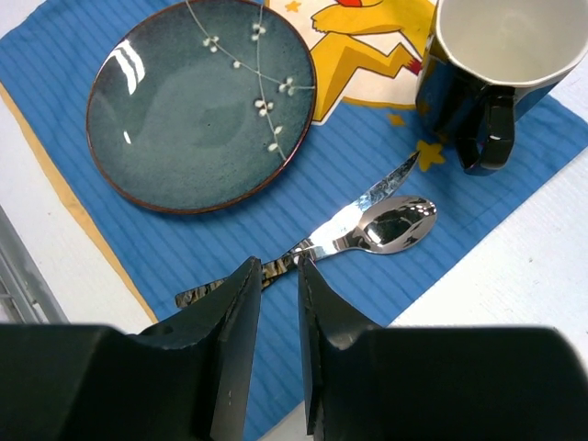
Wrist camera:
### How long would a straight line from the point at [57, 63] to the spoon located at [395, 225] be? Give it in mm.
about 384 mm

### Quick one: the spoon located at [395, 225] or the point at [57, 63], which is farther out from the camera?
the point at [57, 63]

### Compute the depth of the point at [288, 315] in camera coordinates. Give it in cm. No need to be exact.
about 28 cm

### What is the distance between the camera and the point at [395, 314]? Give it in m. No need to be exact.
about 0.27 m

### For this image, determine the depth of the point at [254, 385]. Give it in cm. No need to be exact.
about 28 cm

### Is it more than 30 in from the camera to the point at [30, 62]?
no

